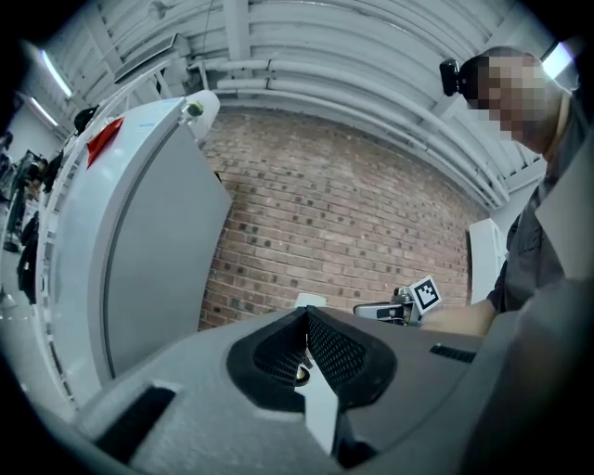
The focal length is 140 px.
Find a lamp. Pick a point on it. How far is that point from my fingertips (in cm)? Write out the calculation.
Where the fingertips would meet: pixel (310, 301), depth ≈ 11.0 cm
Lamp: pixel (308, 301), depth ≈ 51.3 cm
Ahead = object depth - fingertip depth = 51.3 - 11.0 = 40.3 cm
Right of the fingertips ≈ 2.3 cm
Down from the fingertips ≈ 19.3 cm
Distance = √(ahead² + right² + down²) = √(40.3² + 2.3² + 19.3²) = 44.7 cm
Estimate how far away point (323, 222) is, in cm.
81.4
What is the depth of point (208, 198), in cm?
49.2
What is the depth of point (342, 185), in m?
0.889
